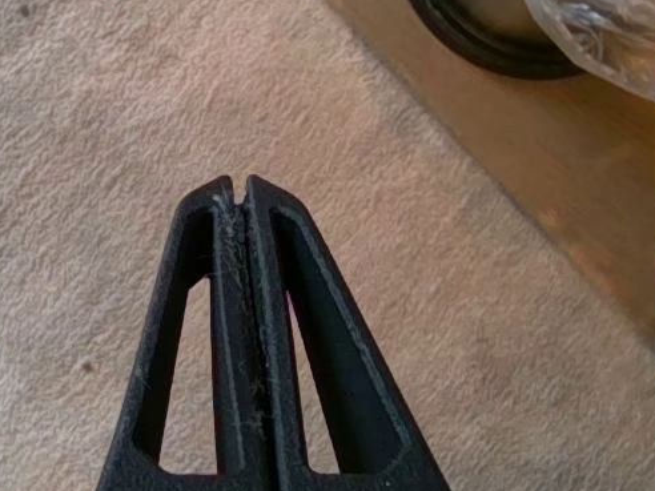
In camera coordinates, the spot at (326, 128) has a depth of 0.703 m.
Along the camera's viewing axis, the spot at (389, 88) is 0.719 m out.
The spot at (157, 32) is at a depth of 0.683 m.
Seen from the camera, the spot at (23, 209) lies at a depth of 0.643 m.
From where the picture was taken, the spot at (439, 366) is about 0.698 m away.
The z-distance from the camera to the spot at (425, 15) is 0.731 m.
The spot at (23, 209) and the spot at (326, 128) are 0.248 m apart.
